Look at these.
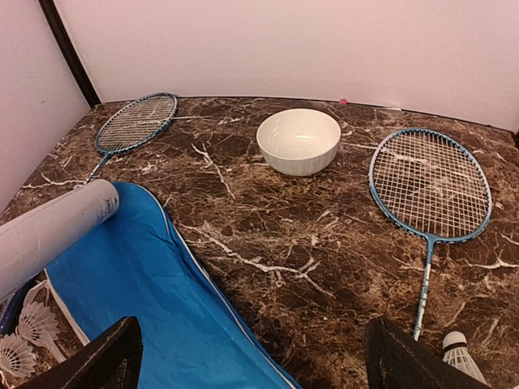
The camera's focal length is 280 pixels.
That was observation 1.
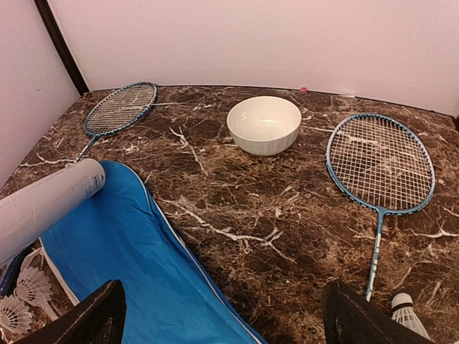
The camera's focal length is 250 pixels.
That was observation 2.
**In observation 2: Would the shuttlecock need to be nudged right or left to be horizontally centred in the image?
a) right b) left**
b)

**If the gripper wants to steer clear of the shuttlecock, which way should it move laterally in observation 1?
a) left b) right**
a)

